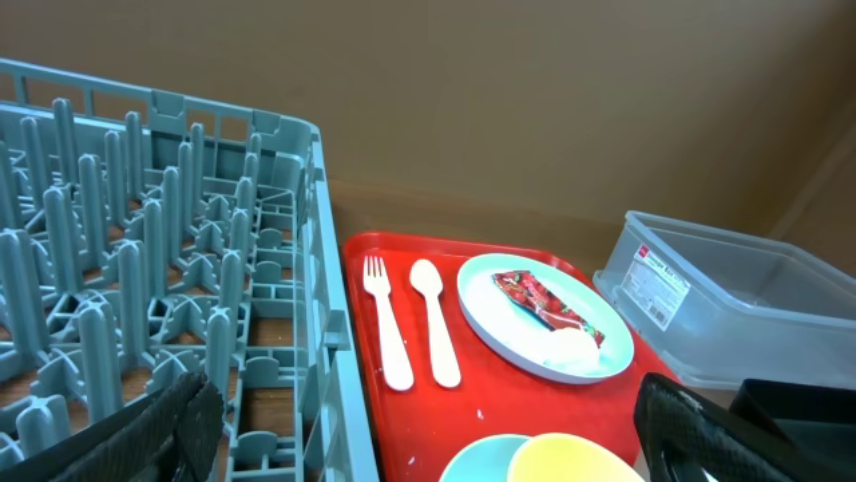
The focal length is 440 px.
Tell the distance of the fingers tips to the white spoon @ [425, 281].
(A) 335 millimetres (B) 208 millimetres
(A) 335 millimetres
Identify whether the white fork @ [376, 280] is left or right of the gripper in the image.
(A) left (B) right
(A) left
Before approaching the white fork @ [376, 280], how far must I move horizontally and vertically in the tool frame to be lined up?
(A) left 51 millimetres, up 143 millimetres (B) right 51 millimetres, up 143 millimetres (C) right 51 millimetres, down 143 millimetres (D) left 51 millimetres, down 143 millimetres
(D) left 51 millimetres, down 143 millimetres
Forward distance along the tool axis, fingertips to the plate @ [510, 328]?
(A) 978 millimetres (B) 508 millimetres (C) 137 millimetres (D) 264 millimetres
(D) 264 millimetres
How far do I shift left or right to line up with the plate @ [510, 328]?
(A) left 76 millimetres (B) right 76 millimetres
(B) right 76 millimetres
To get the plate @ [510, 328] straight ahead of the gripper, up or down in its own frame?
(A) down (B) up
(A) down
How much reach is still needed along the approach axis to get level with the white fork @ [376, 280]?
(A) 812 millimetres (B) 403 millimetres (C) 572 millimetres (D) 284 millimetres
(D) 284 millimetres
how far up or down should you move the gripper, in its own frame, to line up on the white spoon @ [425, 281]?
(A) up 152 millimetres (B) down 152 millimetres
(B) down 152 millimetres
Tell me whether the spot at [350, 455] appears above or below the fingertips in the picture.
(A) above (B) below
(B) below
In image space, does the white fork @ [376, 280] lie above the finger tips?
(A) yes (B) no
(A) yes
